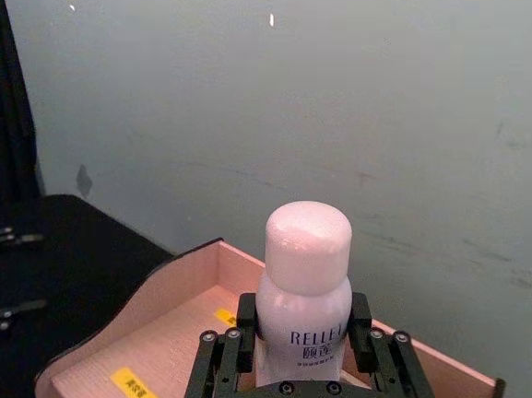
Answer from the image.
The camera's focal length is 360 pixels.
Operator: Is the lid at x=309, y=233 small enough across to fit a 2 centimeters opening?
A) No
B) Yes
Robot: A) No
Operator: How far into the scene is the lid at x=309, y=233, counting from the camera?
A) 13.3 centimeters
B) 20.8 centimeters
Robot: A) 13.3 centimeters
